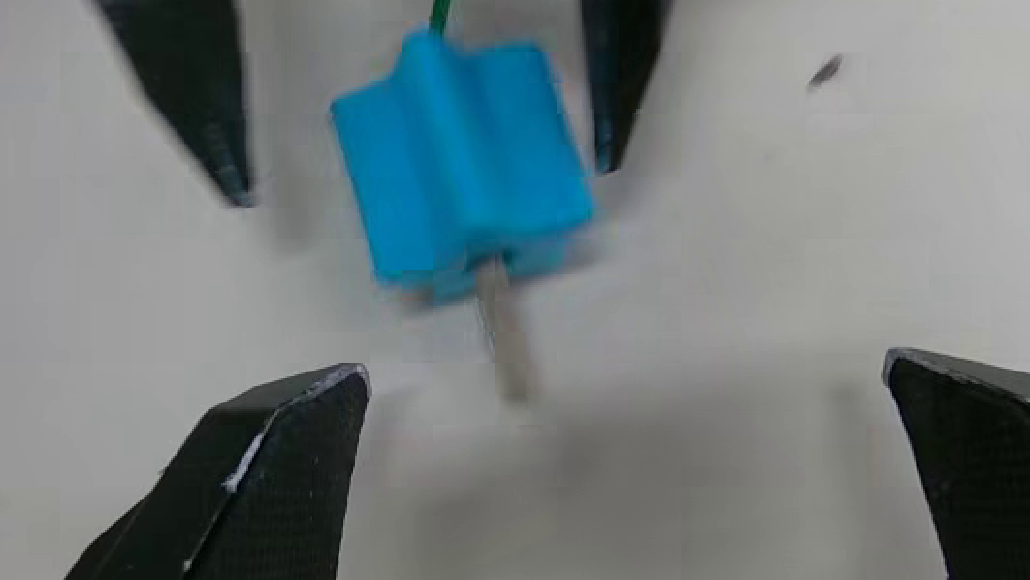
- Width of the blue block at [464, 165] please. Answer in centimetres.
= 3
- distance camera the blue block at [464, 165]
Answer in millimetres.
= 103
